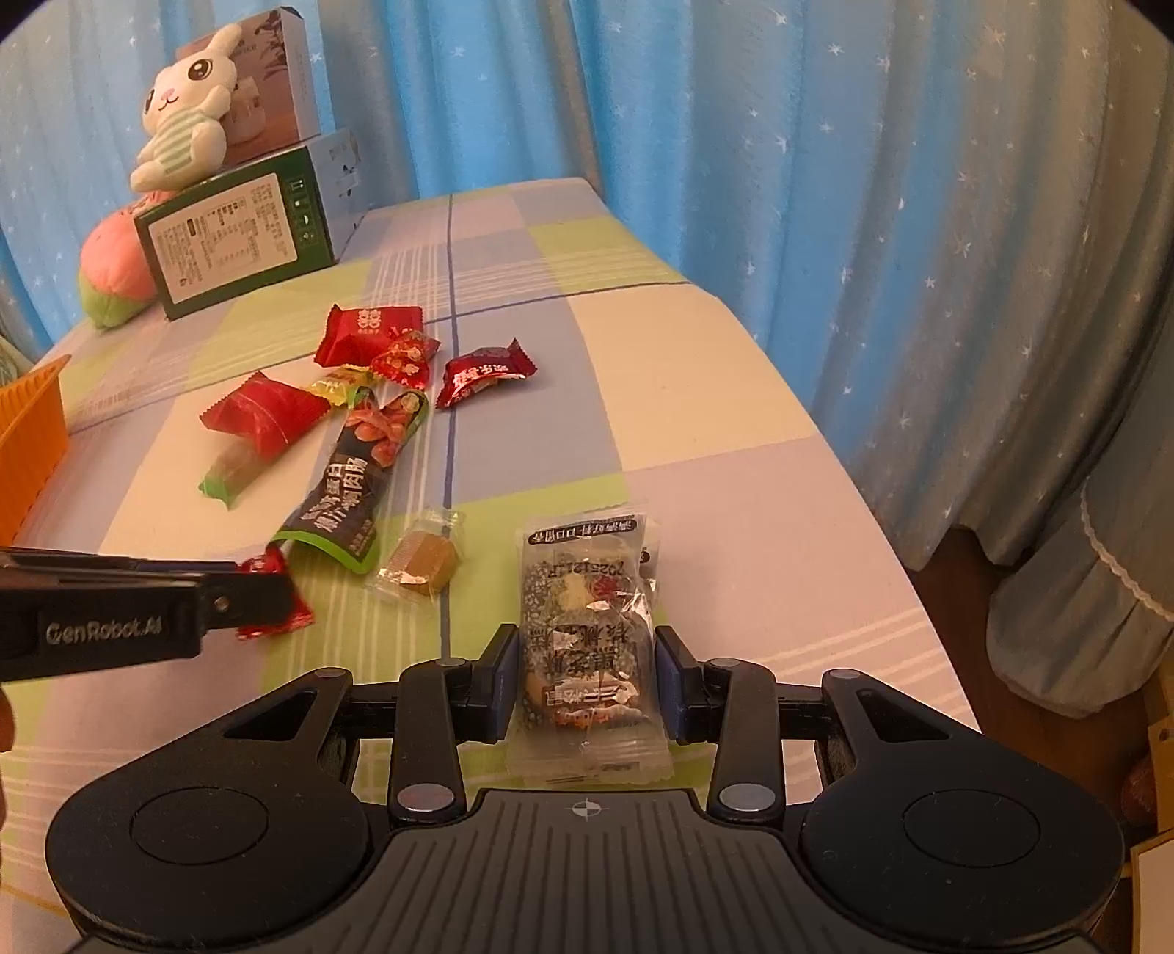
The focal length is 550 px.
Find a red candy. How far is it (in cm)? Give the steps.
Position in the image: (478, 369)
Edges: (443, 385), (525, 354)
Apparent span = √((525 - 443)² + (385 - 354)²) = 88 px
Physical span ≈ 4.7 cm
Depth = focal length · physical span / apparent span = 550 · 4.7 / 88 = 29.4 cm
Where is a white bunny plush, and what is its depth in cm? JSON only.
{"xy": [202, 144], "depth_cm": 33.9}
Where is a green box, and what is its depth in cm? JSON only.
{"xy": [271, 220], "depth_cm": 40.6}
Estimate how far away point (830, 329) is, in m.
0.85
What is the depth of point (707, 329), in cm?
31.8
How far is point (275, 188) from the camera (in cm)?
38.7
